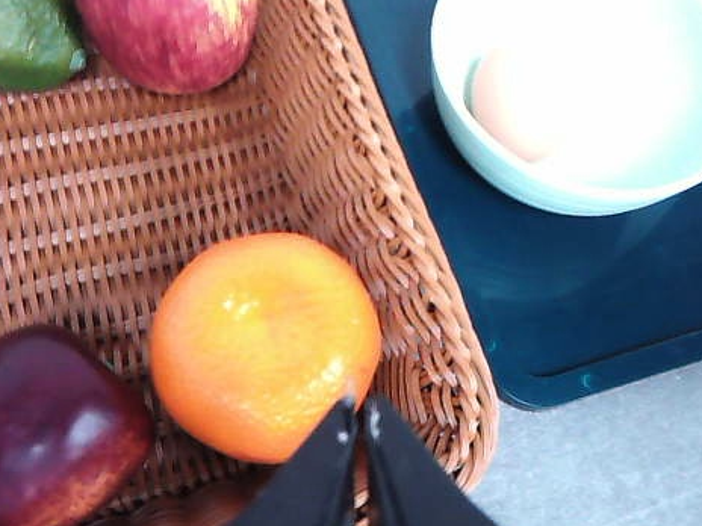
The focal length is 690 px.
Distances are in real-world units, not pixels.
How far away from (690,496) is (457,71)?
210 mm

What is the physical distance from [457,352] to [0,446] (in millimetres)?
138

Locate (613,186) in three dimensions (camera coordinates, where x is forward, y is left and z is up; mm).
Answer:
(311, -120, 35)

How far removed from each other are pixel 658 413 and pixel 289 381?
17.8cm

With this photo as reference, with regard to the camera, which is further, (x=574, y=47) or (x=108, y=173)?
(x=574, y=47)

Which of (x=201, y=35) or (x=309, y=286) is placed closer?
(x=309, y=286)

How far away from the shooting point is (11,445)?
0.637 feet

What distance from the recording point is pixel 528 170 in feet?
0.893

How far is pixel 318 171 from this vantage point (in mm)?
282

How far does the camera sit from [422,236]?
24.2cm

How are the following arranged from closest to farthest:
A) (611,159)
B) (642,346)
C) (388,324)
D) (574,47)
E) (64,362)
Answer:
1. (64,362)
2. (388,324)
3. (642,346)
4. (611,159)
5. (574,47)

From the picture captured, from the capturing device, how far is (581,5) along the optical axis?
0.341 meters

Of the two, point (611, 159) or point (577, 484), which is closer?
point (577, 484)

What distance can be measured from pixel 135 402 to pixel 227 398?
3.0 centimetres

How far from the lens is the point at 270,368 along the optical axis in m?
0.209

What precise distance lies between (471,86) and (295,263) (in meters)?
0.156

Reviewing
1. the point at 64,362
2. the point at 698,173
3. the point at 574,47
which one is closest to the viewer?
the point at 64,362

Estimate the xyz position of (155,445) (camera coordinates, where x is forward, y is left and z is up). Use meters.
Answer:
(0.229, 0.064, -0.060)

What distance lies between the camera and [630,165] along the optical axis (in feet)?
1.040

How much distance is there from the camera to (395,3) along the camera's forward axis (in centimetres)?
36.2

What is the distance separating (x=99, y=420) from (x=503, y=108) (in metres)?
0.228

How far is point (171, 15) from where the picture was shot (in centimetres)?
25.8

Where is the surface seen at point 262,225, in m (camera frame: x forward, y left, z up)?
(0.295, 0.038, 0.016)
